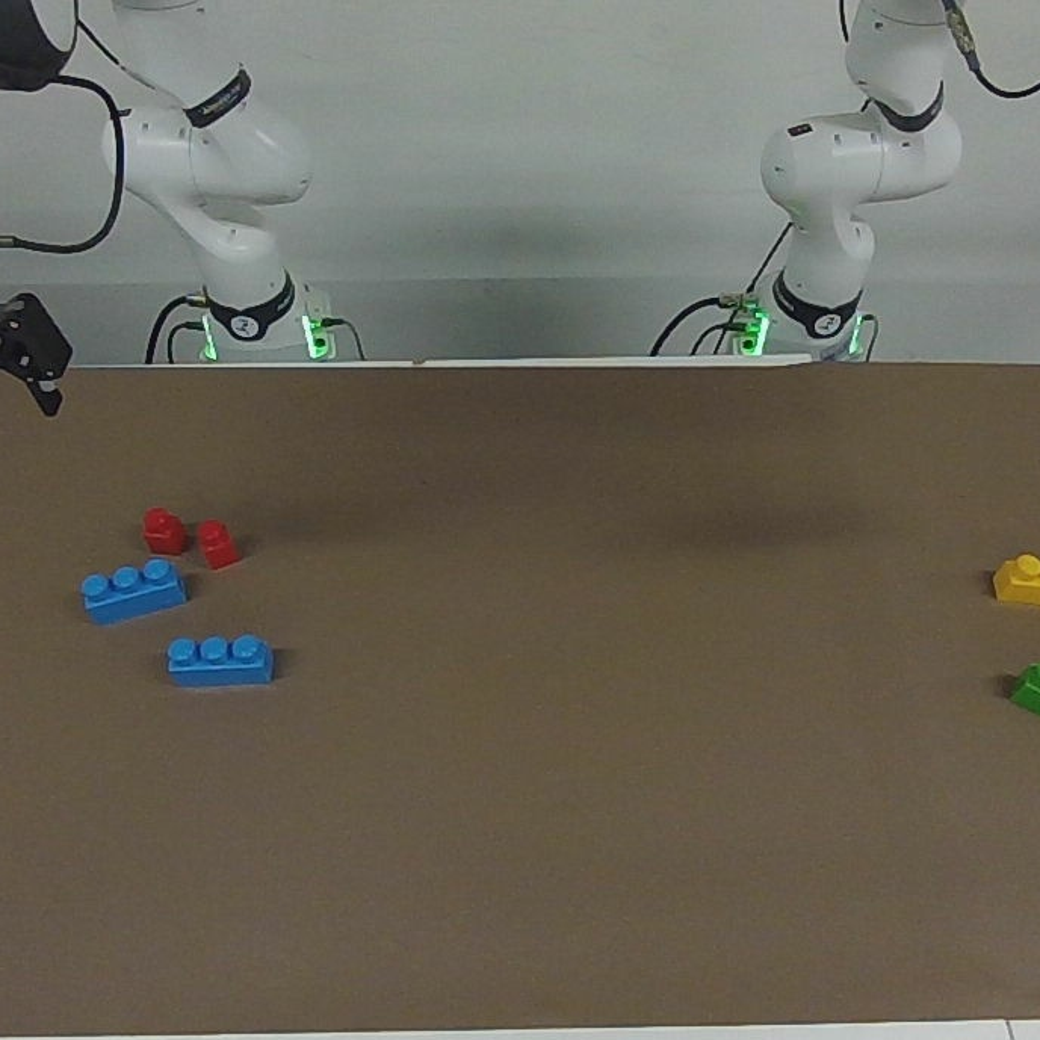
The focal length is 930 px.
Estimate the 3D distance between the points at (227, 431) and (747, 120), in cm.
108.0
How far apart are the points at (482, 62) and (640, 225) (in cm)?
43.5
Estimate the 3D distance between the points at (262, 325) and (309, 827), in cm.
72.1
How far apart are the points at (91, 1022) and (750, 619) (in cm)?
72.7
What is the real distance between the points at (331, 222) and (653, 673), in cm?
120.8
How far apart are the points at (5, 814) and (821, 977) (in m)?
0.767
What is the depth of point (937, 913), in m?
0.841
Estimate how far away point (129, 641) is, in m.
0.990
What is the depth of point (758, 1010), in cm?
79.0
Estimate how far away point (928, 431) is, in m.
1.182
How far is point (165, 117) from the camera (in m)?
1.086
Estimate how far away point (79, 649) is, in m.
0.986
